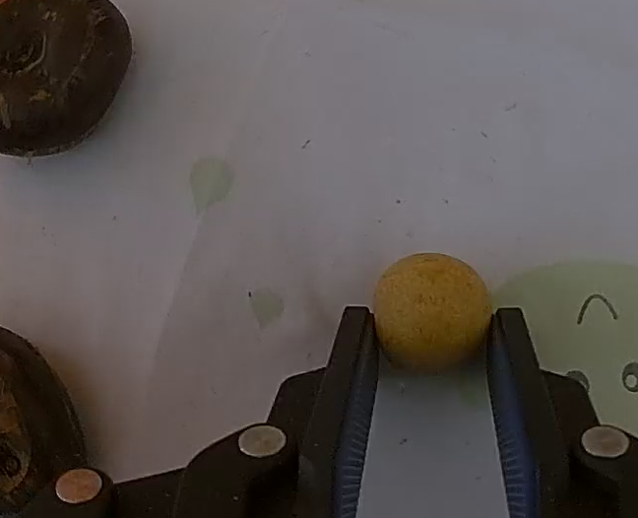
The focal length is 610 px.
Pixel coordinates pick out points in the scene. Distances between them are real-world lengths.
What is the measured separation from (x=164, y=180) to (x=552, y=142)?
0.09 meters

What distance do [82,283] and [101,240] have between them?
11 mm

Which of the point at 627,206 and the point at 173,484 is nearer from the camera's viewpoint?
the point at 173,484

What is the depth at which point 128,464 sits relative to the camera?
12.8cm

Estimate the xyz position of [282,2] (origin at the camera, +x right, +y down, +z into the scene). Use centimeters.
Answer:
(-1.1, -6.3, 14.2)

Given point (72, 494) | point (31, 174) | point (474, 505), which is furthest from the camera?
point (31, 174)

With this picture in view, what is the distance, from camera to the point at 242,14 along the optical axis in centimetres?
14.3

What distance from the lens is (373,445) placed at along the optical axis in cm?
12.4

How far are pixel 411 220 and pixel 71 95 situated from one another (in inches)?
3.20

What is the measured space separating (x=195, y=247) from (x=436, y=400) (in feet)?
0.20

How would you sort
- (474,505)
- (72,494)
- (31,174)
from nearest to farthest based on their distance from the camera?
1. (72,494)
2. (474,505)
3. (31,174)

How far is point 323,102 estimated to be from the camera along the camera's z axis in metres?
0.14

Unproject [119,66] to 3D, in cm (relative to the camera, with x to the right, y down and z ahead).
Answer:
(-4.8, -4.3, 13.1)

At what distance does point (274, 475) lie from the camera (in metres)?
0.08

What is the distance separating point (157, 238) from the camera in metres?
0.14

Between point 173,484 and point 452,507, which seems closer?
point 173,484

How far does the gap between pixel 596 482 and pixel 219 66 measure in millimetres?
120

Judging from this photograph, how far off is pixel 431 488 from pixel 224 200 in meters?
0.08

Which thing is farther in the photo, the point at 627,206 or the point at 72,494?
the point at 627,206

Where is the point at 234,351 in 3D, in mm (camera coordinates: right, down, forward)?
(-18, 20, 130)

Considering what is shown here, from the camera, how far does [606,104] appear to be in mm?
130

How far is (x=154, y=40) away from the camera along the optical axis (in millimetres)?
144

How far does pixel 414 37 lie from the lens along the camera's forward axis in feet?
0.45
